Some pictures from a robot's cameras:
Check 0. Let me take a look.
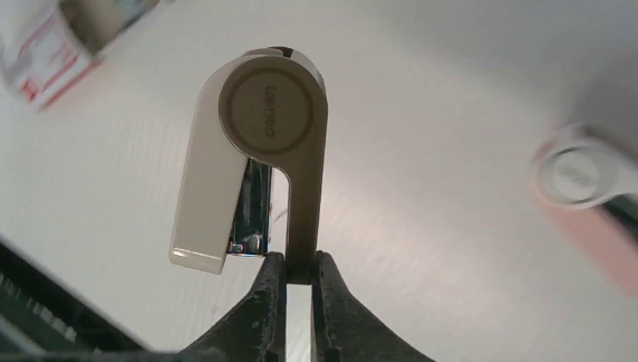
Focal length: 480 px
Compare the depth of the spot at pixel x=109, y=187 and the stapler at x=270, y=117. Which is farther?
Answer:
the spot at pixel x=109, y=187
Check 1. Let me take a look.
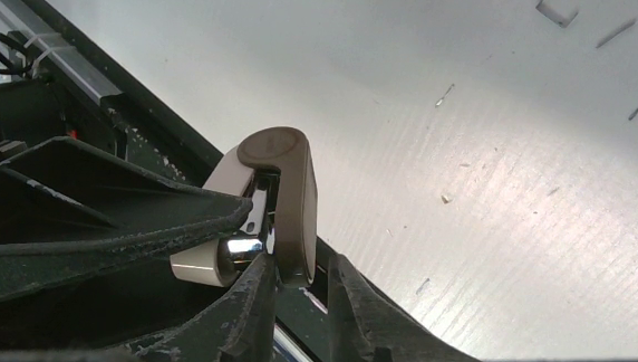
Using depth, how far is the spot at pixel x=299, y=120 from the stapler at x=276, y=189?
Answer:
119 millimetres
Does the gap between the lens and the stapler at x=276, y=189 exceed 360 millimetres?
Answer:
no
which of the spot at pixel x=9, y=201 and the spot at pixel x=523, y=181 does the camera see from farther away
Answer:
the spot at pixel x=523, y=181
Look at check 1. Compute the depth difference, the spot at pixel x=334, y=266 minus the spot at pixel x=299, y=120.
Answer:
-138 millimetres
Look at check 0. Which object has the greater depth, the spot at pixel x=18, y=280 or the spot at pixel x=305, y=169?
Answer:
the spot at pixel x=18, y=280
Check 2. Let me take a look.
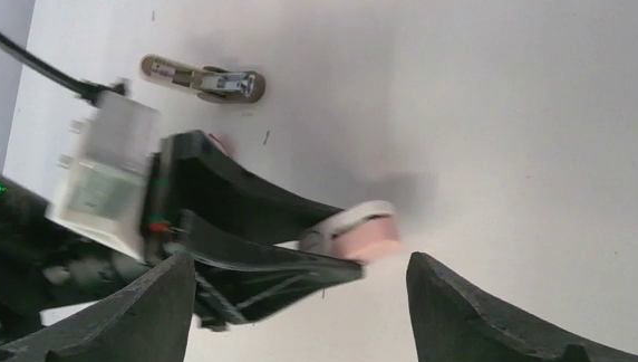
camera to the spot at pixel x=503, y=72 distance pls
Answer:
299 millimetres
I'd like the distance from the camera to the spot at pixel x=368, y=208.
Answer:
289 millimetres
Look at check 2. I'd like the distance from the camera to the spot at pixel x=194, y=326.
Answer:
417 millimetres
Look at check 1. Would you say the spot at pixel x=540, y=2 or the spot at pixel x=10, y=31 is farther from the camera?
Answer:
the spot at pixel x=10, y=31
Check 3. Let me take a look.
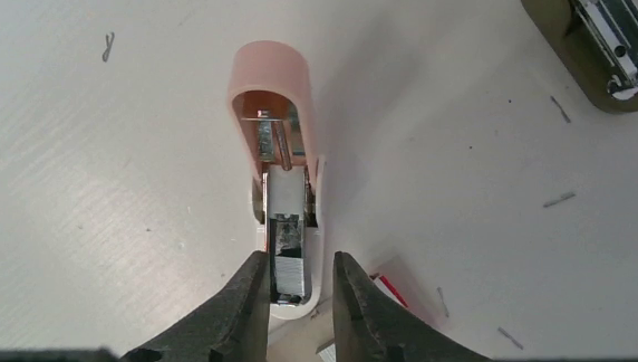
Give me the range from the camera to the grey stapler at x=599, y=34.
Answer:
169 millimetres
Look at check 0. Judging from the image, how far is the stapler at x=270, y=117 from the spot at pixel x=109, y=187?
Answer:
232 millimetres
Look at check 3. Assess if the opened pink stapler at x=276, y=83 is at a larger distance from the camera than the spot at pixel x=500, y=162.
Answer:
no
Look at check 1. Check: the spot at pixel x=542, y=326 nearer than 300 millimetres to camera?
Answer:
yes
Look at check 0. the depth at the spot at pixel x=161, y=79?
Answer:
266 millimetres
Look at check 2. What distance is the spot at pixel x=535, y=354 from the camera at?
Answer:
73 millimetres
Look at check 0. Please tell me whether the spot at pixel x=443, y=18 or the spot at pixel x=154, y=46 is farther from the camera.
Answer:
the spot at pixel x=154, y=46
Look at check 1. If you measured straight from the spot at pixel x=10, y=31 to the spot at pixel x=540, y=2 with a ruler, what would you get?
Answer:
482 millimetres
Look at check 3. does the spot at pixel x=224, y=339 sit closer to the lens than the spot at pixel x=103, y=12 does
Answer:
yes
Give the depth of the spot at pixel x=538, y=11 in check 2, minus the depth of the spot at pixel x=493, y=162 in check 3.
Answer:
105 millimetres
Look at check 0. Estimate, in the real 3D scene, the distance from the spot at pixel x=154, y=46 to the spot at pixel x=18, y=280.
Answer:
258 millimetres
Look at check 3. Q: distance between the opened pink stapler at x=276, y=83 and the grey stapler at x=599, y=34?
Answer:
119 millimetres
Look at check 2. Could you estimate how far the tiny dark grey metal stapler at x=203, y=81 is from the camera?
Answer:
434 millimetres
